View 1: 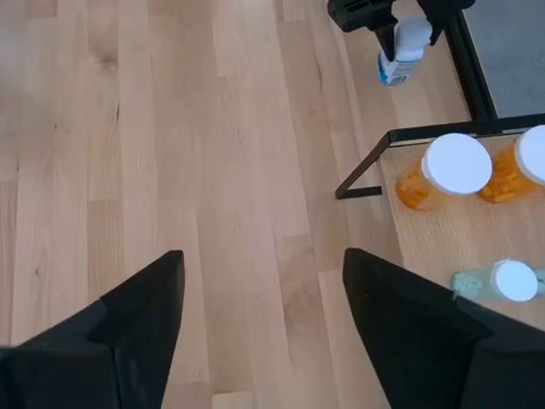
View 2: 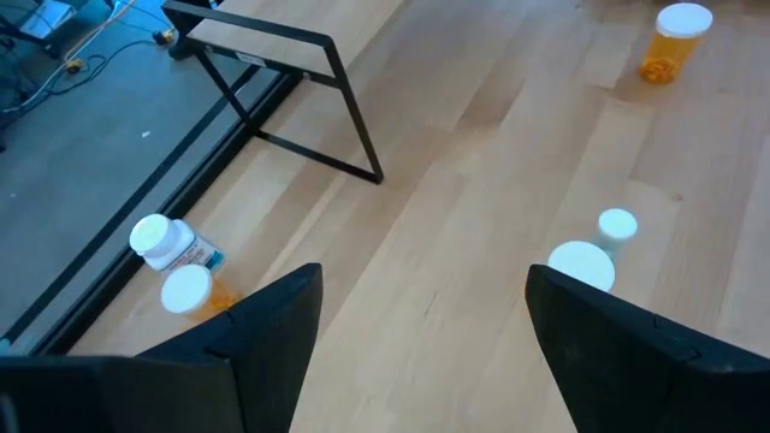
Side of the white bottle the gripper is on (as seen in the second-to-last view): left
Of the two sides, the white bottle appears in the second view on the left.
